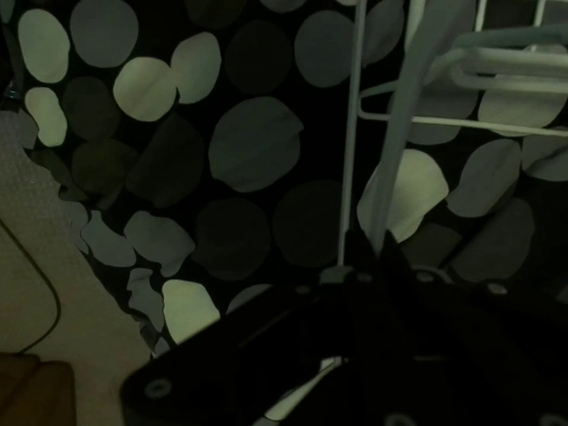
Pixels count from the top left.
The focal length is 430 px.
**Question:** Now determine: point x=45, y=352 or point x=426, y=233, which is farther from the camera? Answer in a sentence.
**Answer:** Point x=45, y=352 lies farther out.

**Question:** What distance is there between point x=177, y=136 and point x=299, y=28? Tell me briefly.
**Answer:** About 0.129 m apart.

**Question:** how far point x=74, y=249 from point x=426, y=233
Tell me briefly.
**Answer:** Just about 1.046 m.

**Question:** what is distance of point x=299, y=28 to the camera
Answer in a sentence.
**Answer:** It's 0.327 m away.

